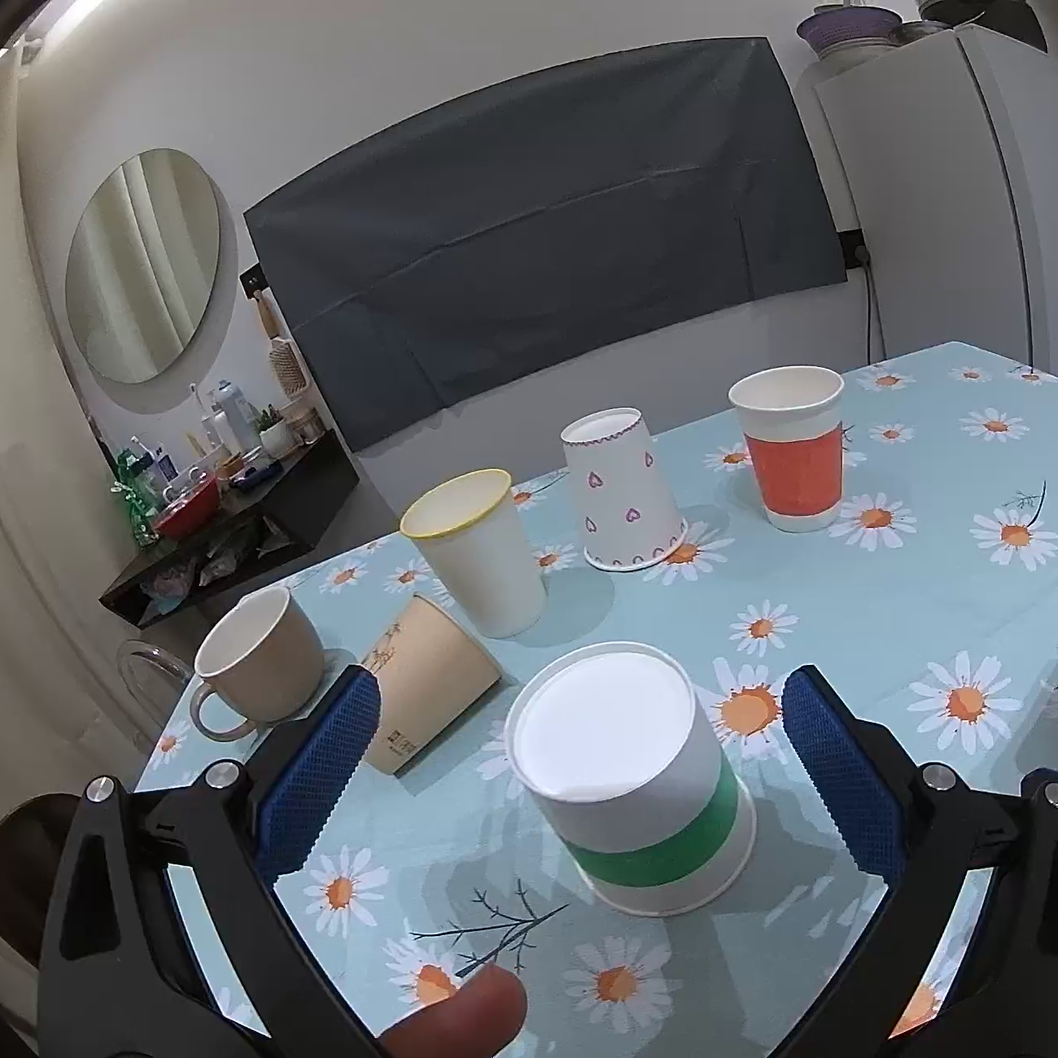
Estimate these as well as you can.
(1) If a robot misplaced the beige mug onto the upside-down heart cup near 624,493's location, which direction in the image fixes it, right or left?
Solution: Left.
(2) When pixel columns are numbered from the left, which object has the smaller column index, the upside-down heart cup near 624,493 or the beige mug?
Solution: The beige mug.
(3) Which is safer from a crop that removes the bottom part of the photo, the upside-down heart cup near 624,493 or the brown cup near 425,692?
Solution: The upside-down heart cup.
